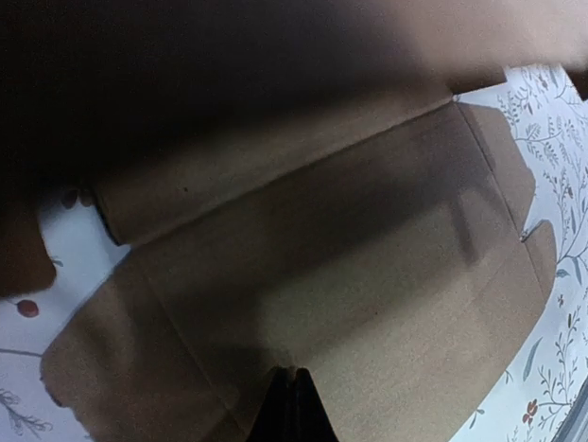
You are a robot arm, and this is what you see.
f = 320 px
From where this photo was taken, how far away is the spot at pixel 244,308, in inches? 3.9 in
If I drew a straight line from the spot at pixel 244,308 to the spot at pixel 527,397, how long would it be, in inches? 7.2 in
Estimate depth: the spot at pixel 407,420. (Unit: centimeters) 11.2 cm
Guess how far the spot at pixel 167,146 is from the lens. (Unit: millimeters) 98 mm
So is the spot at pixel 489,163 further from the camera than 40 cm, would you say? no
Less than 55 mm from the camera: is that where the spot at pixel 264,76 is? no
